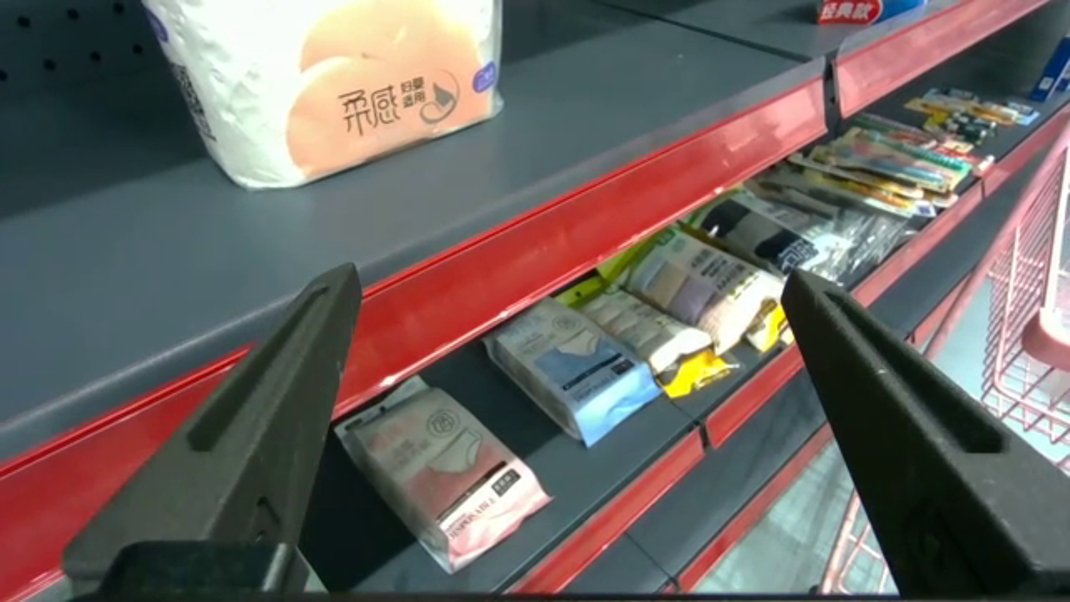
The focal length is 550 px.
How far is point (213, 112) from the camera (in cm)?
24.5
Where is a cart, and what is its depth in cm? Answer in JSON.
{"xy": [1024, 266], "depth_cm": 64.0}
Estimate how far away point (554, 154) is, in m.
0.281
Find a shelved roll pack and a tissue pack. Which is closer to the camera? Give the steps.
Shelved roll pack: pixel (325, 82), depth ≈ 24.6 cm
Tissue pack: pixel (574, 368), depth ≈ 67.5 cm
Compare the depths: 24.6 < 67.5
Closer to the camera: shelved roll pack
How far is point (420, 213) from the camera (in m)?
0.246
